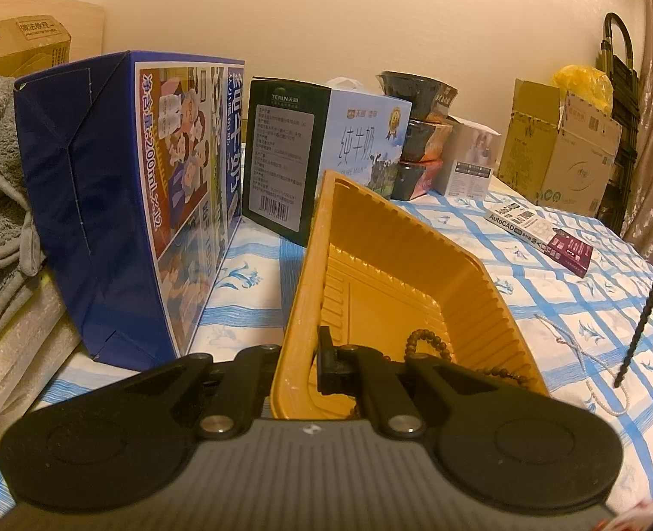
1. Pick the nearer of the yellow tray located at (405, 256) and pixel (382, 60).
The yellow tray located at (405, 256)
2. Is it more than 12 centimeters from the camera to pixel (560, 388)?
Yes
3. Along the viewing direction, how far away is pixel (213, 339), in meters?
0.26 meters
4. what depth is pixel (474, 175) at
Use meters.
0.69 meters
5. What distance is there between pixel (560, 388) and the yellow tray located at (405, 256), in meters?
0.23 meters
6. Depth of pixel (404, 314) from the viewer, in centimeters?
31 centimeters
